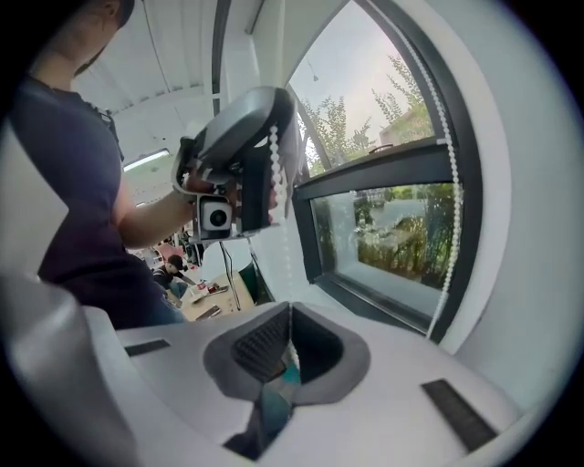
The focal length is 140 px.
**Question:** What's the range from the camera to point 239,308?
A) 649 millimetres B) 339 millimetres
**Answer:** A) 649 millimetres

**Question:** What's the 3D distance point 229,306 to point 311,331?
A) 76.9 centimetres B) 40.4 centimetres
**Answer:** A) 76.9 centimetres

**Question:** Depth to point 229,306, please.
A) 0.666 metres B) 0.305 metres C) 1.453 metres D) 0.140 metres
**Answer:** A) 0.666 metres

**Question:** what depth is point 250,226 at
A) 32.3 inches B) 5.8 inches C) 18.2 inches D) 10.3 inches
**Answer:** B) 5.8 inches

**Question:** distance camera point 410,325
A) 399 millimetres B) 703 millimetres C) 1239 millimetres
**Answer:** A) 399 millimetres

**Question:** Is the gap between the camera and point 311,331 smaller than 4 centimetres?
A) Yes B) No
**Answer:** B) No

